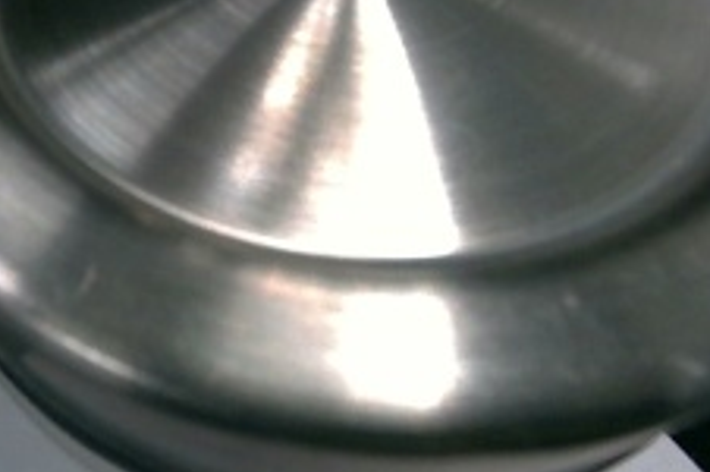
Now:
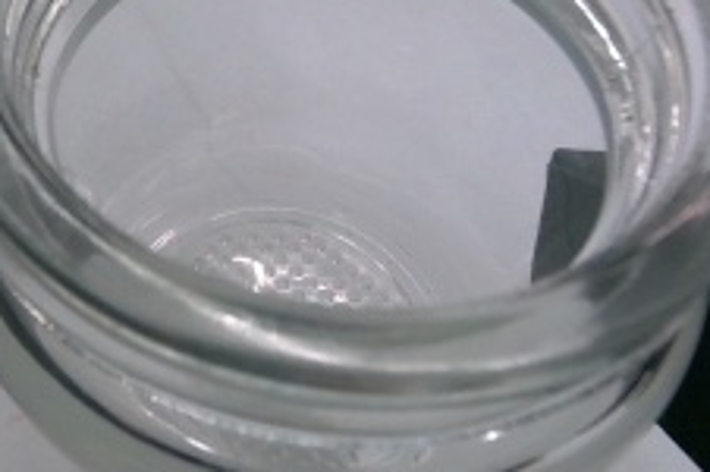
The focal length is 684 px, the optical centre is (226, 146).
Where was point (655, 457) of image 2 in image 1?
out of view
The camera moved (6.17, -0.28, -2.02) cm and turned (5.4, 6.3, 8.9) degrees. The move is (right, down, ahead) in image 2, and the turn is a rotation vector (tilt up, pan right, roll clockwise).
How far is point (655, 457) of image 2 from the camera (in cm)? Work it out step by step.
Same point in image 1: out of view, so can't triangulate
Depth ≈ 18.5 cm
